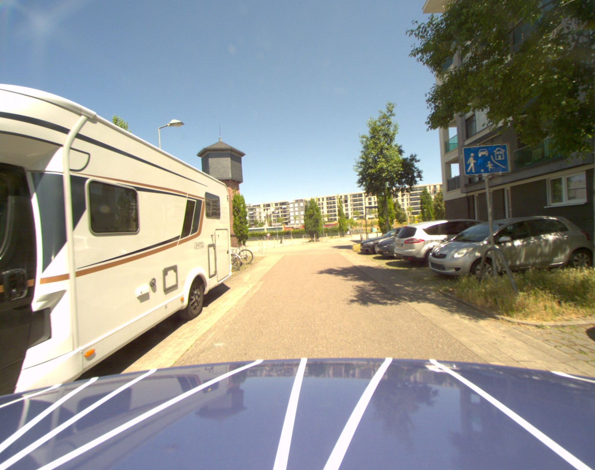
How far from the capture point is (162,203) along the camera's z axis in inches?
142

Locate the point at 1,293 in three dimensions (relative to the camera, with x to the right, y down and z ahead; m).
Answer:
(-2.07, 0.41, 1.82)

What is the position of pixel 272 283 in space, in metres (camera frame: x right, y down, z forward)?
(-0.78, 1.55, 8.01)

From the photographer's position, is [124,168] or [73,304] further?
[124,168]

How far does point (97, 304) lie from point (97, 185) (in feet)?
3.86

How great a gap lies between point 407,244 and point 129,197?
832 centimetres

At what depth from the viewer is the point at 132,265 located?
3.06 meters

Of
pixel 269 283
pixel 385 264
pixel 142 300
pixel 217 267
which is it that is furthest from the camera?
pixel 385 264

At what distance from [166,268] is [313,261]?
9.95 meters

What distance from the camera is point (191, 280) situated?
14.8ft

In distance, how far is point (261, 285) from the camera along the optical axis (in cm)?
783

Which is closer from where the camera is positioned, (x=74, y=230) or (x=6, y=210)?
(x=6, y=210)

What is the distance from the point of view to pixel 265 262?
13.5m

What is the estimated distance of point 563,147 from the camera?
5176 millimetres

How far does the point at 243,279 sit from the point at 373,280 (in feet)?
14.7

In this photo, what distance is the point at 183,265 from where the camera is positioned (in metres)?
4.25

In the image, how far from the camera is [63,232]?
2.16 metres

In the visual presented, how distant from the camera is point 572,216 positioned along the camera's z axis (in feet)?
32.1

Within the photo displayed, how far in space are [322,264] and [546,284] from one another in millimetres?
8019

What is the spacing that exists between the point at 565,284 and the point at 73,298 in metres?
7.37

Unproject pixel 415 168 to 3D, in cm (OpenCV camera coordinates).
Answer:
(770, -434, 1606)

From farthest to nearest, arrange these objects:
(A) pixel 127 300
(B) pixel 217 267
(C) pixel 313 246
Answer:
(C) pixel 313 246
(B) pixel 217 267
(A) pixel 127 300

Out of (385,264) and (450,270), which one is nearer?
(450,270)
